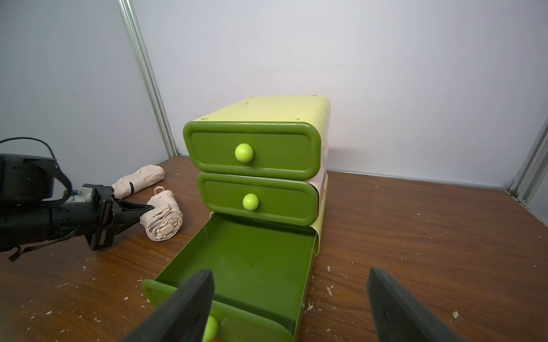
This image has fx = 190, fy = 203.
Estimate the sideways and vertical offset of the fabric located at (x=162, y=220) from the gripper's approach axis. The sideways and vertical offset from the gripper's axis to the fabric located at (x=162, y=220) is 24.9 cm left and 17.6 cm down.
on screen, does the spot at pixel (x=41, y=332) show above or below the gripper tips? In the picture, the spot at pixel (x=41, y=332) is below the gripper tips.
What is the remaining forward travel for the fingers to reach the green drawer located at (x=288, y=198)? Approximately 17.0 cm.
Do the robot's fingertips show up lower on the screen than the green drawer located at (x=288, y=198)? Yes.
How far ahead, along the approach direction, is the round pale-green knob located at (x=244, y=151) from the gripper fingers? Something like 17.3 cm.
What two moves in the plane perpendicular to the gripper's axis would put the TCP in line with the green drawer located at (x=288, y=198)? Move the gripper 0.9 cm right and 7.0 cm down.
